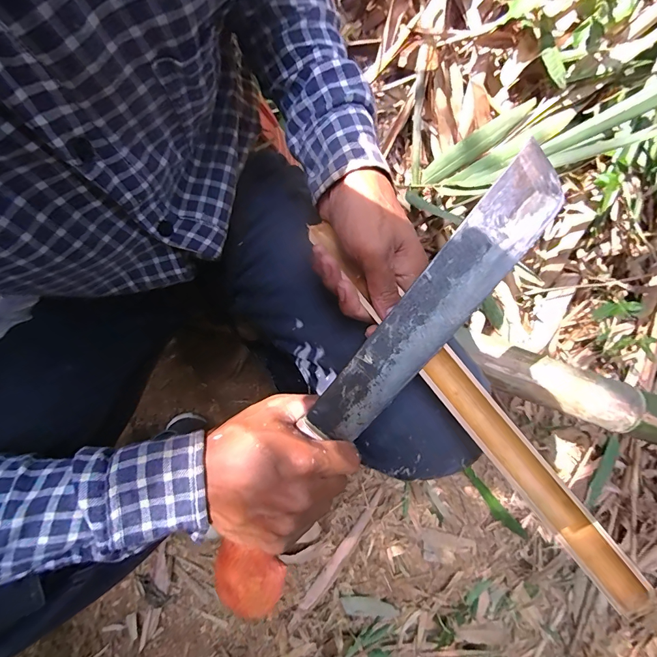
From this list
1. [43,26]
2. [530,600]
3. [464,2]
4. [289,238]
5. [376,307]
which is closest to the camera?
[43,26]

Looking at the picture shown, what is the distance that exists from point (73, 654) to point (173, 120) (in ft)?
2.68

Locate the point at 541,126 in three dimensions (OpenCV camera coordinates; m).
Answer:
(0.377, -0.357, 0.685)

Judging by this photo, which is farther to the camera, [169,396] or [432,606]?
[432,606]

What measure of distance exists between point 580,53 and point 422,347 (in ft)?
2.12

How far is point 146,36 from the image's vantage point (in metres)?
0.21

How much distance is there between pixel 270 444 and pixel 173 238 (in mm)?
204

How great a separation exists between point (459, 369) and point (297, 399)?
12.0 centimetres

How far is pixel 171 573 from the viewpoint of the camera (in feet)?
2.40

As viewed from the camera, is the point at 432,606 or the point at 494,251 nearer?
the point at 494,251

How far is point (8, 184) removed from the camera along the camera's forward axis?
23.0cm

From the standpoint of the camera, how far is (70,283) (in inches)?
12.39

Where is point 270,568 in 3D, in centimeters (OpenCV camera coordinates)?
(-4.4, 18.2, 29.3)

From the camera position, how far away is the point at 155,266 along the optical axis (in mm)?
361

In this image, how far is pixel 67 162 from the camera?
0.776ft

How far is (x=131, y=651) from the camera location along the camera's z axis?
2.200ft

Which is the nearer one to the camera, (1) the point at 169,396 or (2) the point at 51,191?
(2) the point at 51,191

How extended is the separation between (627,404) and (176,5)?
0.68m

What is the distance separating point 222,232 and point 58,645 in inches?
28.34

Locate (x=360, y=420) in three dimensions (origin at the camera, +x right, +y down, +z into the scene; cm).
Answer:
(2.4, 6.7, 28.3)

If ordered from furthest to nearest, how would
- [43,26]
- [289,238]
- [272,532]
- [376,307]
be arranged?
[289,238] > [376,307] > [272,532] > [43,26]

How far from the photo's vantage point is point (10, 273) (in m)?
0.26

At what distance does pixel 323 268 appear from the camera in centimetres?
28.6
